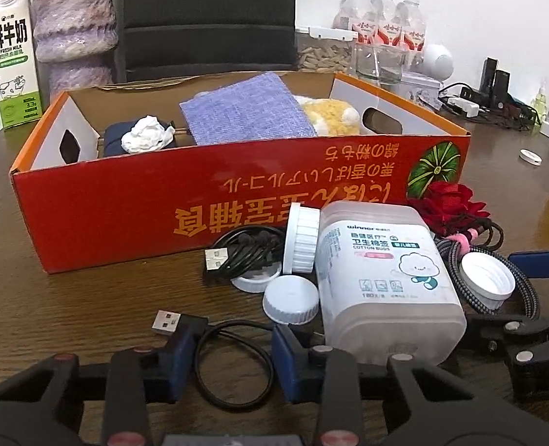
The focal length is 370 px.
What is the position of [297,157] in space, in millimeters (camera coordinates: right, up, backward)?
(14, 39, -213)

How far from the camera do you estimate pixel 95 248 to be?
19.7 centimetres

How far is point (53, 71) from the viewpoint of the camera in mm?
446

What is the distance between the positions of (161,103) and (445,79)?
24.09 inches

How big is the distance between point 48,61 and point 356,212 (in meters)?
0.495

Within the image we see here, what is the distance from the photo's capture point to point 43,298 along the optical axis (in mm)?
179

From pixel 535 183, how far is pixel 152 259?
479 millimetres

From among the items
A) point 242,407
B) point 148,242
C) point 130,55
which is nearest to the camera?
point 242,407

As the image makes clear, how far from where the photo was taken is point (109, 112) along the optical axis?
359 mm

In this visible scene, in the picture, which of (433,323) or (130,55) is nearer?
(433,323)

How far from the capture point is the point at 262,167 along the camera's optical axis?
0.209m

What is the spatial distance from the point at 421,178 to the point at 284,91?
5.57 inches

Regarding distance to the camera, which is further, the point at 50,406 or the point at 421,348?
the point at 421,348

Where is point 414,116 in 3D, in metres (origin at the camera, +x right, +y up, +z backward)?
(0.136, 0.103, -0.325)

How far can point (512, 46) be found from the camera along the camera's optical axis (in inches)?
28.92

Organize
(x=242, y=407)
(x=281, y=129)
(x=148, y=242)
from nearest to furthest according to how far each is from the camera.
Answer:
(x=242, y=407)
(x=148, y=242)
(x=281, y=129)

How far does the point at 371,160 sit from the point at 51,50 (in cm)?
46.3

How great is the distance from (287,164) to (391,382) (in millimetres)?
149

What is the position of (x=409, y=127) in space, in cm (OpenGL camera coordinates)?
(13.3, 9.4, -33.3)

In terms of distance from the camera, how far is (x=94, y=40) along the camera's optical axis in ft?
1.420

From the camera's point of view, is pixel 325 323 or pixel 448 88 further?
pixel 448 88

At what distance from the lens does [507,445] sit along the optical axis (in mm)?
49

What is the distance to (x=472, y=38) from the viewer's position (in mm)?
705
